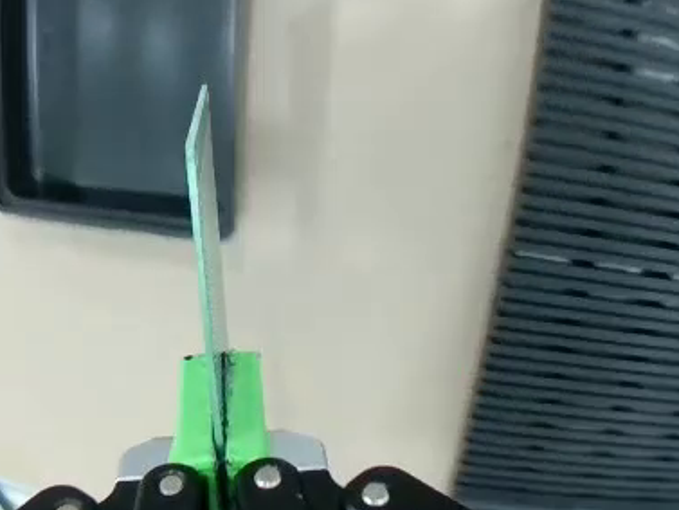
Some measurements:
1. How far is pixel (380, 186) from where the picture was taken? (Unit: meters) A rough figure will do. Number only.
0.32
2. How far is pixel (550, 159) from where the picture was taken? (Unit: meters) A rough figure will do. Number only.
0.29
3. How far is pixel (656, 143) from where the picture was taken? (Unit: meters) A rough figure will do. Number only.
0.28
4. How far is pixel (467, 94) from where the picture was taken? (Unit: meters) A rough figure will do. Number only.
0.30
5. How far is pixel (454, 40) from where the picture was taken? (Unit: meters) A rough figure will do. Number only.
0.29
6. How far is pixel (260, 480) from where the picture was taken? (Unit: meters) A rough figure will do. Number only.
0.10
